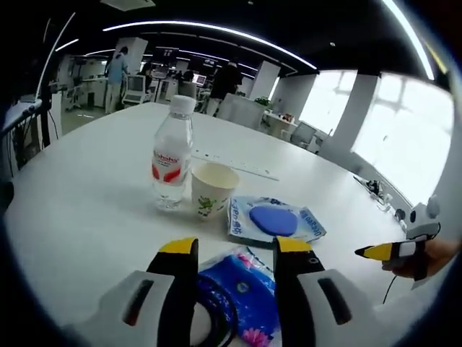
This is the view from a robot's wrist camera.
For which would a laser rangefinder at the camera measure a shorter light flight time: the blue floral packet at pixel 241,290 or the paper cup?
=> the blue floral packet
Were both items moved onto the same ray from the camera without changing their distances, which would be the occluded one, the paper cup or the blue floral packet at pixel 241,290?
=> the paper cup
